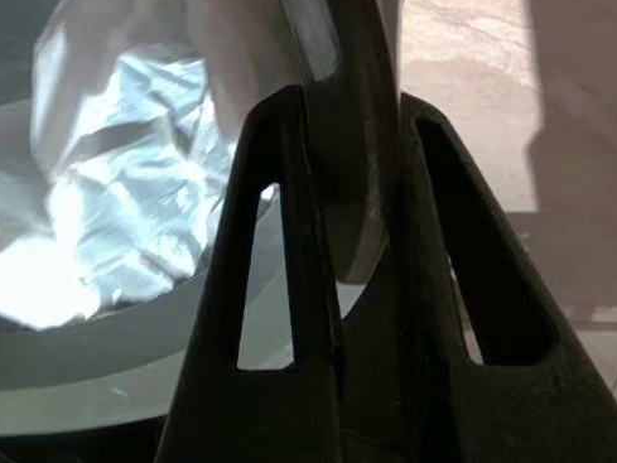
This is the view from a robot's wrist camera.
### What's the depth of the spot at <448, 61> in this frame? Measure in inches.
19.1 inches

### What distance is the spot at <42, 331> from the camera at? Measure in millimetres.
201 millimetres

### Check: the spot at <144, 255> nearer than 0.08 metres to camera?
nope

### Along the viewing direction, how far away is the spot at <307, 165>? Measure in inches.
4.4 inches

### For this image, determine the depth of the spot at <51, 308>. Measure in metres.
0.197 metres

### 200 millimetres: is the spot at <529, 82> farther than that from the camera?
yep

